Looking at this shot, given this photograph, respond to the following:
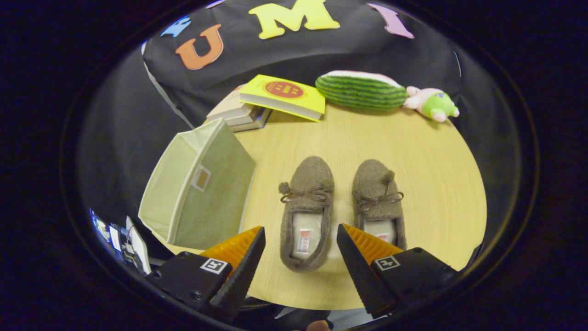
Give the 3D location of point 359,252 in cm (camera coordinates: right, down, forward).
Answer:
(4.4, 6.7, 8.7)

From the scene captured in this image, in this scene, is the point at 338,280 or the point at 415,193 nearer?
the point at 338,280

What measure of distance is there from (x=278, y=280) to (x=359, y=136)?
0.432 m

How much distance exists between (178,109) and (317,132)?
1047 millimetres

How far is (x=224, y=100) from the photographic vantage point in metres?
0.494

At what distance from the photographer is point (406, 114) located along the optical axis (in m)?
0.392

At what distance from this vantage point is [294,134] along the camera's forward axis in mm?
436

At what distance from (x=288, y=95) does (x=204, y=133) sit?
0.279 metres

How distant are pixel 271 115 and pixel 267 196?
0.386 metres

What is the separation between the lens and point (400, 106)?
1.299ft

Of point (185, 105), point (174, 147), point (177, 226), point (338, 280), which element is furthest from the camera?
point (185, 105)

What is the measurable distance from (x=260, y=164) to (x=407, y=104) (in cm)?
51.3

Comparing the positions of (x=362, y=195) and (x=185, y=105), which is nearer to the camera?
(x=362, y=195)

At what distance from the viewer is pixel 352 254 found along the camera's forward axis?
0.094m

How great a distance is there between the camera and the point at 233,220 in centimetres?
28.1

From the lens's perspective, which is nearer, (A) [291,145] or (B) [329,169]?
(B) [329,169]

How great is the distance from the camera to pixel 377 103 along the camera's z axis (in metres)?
0.355

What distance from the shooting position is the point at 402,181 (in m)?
0.267

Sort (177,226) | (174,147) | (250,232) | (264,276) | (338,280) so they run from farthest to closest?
(174,147), (264,276), (338,280), (177,226), (250,232)

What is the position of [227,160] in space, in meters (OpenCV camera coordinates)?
(-0.143, -0.025, 0.278)

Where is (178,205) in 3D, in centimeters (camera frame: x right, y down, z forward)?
(-17.3, 5.6, 15.9)

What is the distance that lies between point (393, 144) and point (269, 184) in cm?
33.7

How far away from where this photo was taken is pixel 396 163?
11.69 inches
